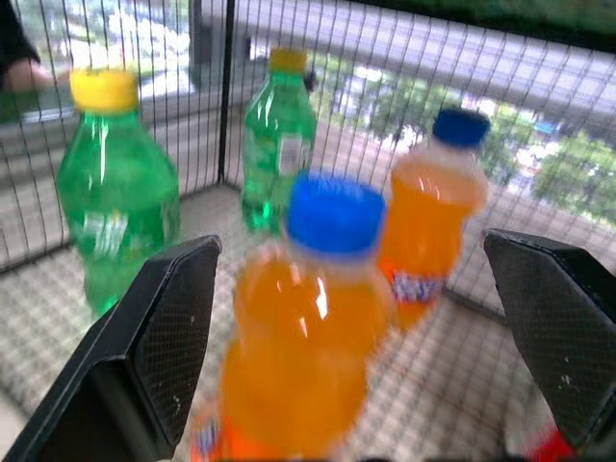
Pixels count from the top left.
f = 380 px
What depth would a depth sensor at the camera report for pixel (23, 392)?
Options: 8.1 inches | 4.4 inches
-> 8.1 inches
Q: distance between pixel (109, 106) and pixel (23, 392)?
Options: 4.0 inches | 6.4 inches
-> 6.4 inches
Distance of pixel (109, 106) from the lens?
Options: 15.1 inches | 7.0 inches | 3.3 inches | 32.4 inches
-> 7.0 inches
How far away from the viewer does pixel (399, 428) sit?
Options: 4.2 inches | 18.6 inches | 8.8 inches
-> 8.8 inches
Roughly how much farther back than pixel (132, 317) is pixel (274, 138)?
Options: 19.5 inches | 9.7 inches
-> 9.7 inches
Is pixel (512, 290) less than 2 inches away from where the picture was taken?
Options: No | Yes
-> No
